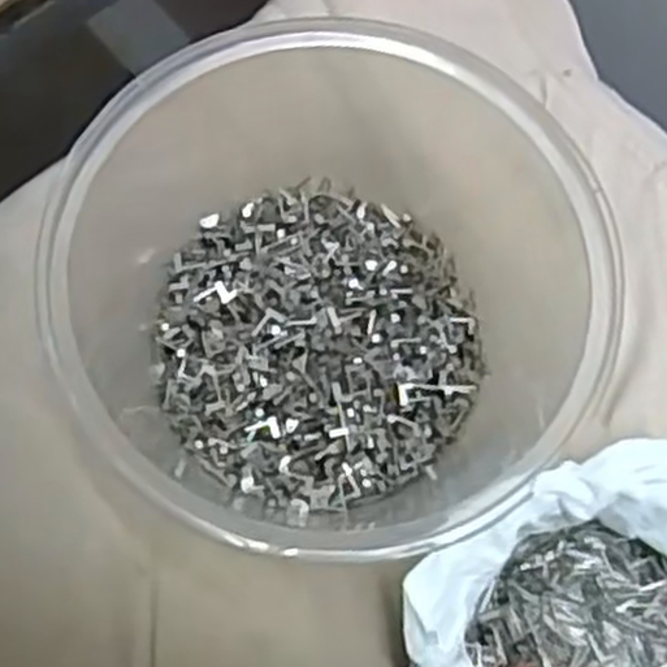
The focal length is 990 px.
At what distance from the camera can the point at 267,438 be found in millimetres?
301

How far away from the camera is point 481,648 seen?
11.14 inches

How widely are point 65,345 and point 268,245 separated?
0.294ft

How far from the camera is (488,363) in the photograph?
30.9 cm

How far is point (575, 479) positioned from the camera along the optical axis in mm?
280

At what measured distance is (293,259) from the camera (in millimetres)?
304

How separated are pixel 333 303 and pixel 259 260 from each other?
2.7 cm

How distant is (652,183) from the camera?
352 mm

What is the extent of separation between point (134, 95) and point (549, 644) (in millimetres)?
191

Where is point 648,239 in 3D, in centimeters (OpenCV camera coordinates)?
(10.5, -3.2, 33.6)

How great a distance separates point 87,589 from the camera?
0.929 ft

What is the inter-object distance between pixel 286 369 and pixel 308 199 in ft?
0.19

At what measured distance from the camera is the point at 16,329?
0.30m

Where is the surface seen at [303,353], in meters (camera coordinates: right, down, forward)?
(-0.009, 0.006, 0.297)

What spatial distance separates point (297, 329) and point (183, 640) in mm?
92

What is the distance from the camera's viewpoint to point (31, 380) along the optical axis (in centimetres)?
29.8

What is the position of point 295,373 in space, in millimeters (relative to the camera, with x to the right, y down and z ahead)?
(-11, 12, 297)

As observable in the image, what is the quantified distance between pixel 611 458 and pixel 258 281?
113 millimetres
